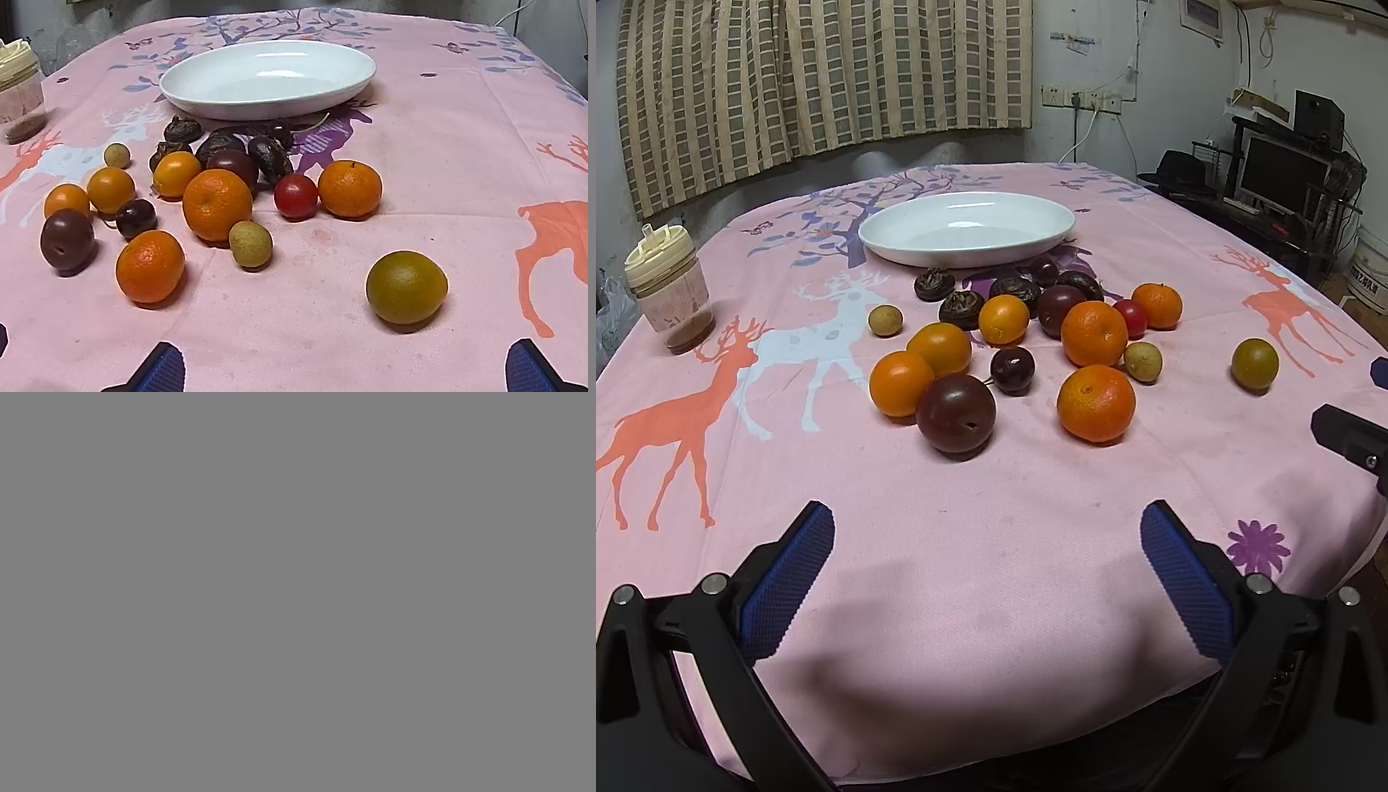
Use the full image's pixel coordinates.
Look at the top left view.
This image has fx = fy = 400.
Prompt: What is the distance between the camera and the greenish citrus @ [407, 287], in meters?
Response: 0.191 meters.

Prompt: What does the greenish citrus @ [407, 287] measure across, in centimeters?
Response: 4.0 centimeters.

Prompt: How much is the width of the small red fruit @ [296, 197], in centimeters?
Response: 3.1 centimeters.

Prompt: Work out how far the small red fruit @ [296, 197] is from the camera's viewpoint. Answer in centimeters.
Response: 26.4 centimeters.

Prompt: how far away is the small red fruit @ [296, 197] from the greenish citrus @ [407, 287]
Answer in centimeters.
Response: 10.8 centimeters.

